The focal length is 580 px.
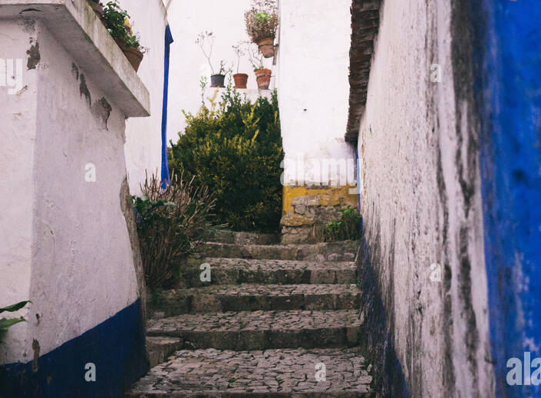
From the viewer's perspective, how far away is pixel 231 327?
17.4 feet

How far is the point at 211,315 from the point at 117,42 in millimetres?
2801

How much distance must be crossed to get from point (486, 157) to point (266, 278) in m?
5.12

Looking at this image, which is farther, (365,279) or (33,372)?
(365,279)

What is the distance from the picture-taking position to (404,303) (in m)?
2.81

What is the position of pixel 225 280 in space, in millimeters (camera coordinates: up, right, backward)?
(-896, -483, -6448)

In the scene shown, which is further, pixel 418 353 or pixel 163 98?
pixel 163 98

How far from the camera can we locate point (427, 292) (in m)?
2.16

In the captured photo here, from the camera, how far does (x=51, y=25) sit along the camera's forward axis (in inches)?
117

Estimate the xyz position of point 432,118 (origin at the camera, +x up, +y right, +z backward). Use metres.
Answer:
(0.28, 0.58, -2.03)

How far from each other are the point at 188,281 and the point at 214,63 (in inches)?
332

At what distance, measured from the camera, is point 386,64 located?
3.73 metres

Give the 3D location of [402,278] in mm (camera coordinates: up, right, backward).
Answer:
(-410, 678, -2929)

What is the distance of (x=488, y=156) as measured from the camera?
1.42 m

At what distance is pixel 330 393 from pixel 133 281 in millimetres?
1690

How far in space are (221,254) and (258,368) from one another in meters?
2.75

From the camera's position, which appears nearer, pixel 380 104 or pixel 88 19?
pixel 88 19

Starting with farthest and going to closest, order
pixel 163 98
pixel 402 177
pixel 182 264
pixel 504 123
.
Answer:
pixel 163 98 > pixel 182 264 > pixel 402 177 > pixel 504 123

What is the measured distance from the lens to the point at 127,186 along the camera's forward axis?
454cm

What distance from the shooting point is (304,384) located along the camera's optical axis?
4.08m

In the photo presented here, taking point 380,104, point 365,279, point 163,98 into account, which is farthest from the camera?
point 163,98

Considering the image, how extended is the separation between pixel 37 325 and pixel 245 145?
6.90m

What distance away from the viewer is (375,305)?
4335 mm
